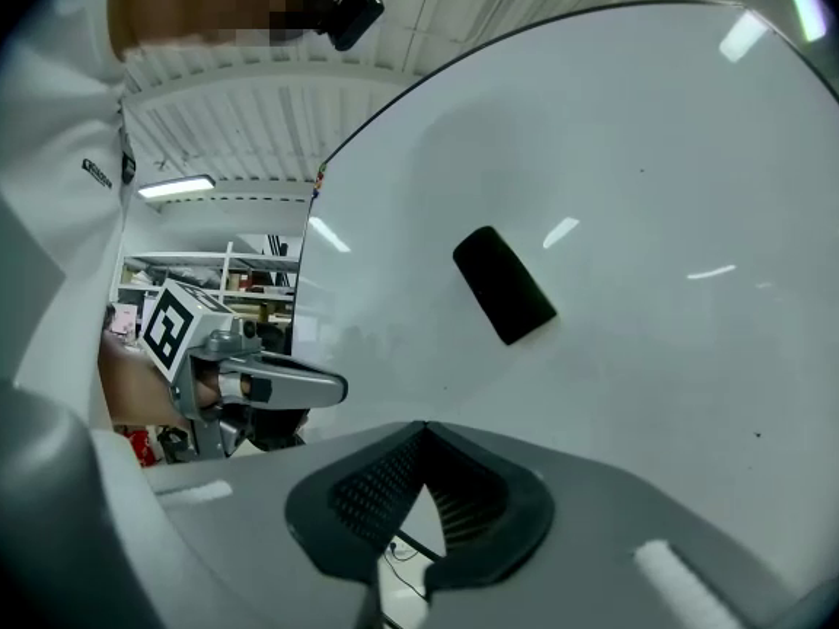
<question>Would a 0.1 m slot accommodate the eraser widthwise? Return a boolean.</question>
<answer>True</answer>
